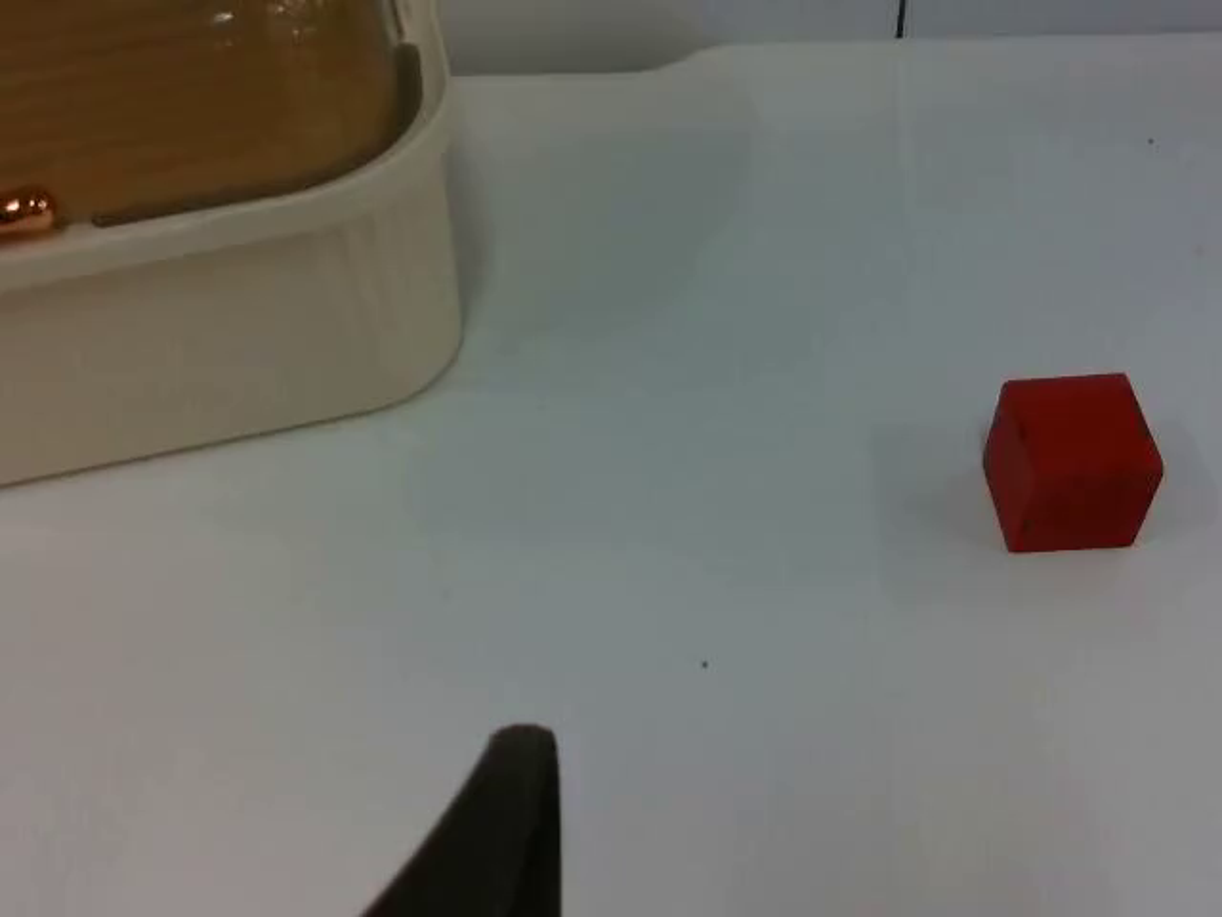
1. What does the red block measure across in millimeters? Leave out the unit.
72
2. Estimate the real-world distance between the box at column 230, row 337 and the red block at column 1074, row 463. (Unit: millimeters) Leave out the unit.
346
3. How far does the red block lie from the point of view of this shot in millimeters? Leave out the unit.
448
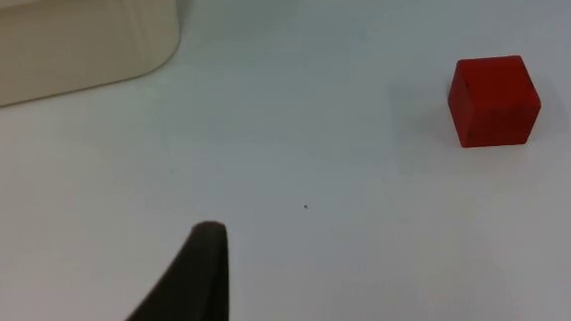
4. How far does the red block lie from the point of view of this shot in millimeters? Leave out the unit.
451
